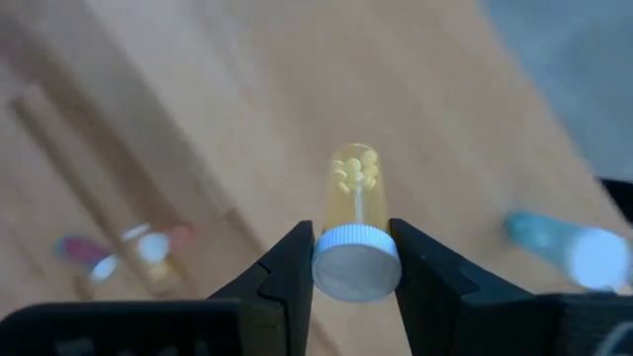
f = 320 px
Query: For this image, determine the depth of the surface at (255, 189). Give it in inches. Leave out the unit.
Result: 8.2
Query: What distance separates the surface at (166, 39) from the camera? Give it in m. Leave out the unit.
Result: 0.203
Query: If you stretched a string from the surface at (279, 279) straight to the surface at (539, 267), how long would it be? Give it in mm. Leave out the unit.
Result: 204
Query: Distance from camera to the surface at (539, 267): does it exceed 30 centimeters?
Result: no
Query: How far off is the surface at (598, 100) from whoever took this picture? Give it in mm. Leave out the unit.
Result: 1090
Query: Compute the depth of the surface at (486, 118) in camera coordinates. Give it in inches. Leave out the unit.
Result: 7.8
